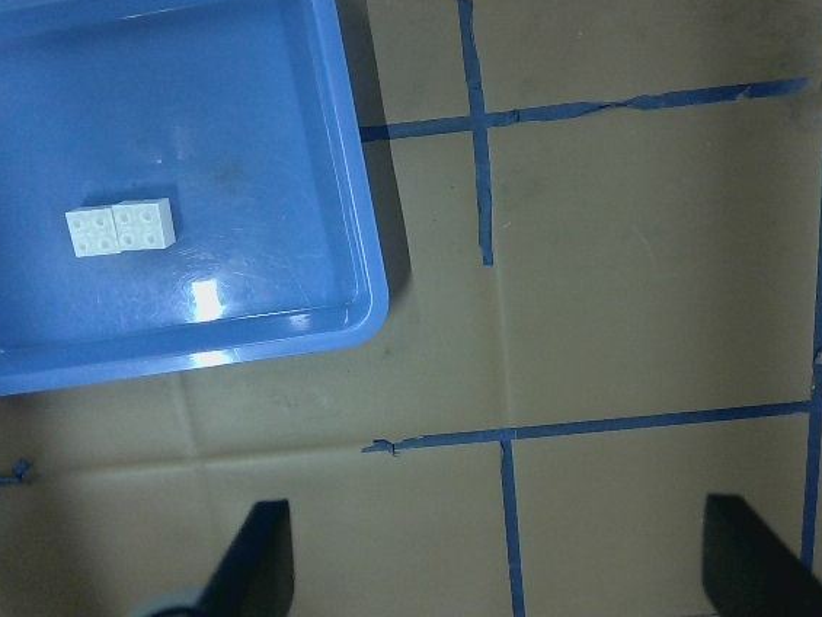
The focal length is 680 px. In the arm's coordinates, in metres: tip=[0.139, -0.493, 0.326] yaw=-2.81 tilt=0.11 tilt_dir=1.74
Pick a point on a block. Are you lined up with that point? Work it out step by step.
Block: pixel (141, 220)
Spot straight below the gripper: (469, 248)
Gap right in the image ≈ -0.223 m
Gap up in the image ≈ 0.028 m
Image right, in the arm's axes = (cos(yaw), sin(yaw)) = (cos(-2.81), sin(-2.81)) = (-0.946, -0.326)
Image up, in the arm's axes = (-sin(yaw), cos(yaw)) = (0.326, -0.946)
Move = gap right * image right + gap up * image up = -0.223 * (-0.946, -0.326) + 0.028 * (0.326, -0.946) = (0.220, 0.046) m
Goal = tip + move = (0.139, -0.493) + (0.220, 0.046) = (0.359, -0.447) m
Distance to move = sqrt(0.220^2 + 0.046^2) = 0.225 m
Lined up (within 0.02 m)? 0.225 >= 0.02, so no
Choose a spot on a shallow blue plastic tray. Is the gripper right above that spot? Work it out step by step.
Shallow blue plastic tray: pixel (184, 79)
Spot straight below the gripper: (469, 248)
Gap right in the image ≈ -0.189 m
Gap up in the image ≈ 0.120 m
Image right, in the arm's axes = (cos(yaw), sin(yaw)) = (cos(-2.81), sin(-2.81)) = (-0.946, -0.326)
Image up, in the arm's axes = (-sin(yaw), cos(yaw)) = (0.326, -0.946)
Move = gap right * image right + gap up * image up = -0.189 * (-0.946, -0.326) + 0.120 * (0.326, -0.946) = (0.218, -0.052) m
Goal = tip + move = (0.139, -0.493) + (0.218, -0.052) = (0.357, -0.545) m
Distance to move = sqrt(0.218^2 + (-0.052)^2) = 0.224 m
Lined up (within 0.02 m)? 0.224 >= 0.02, so no
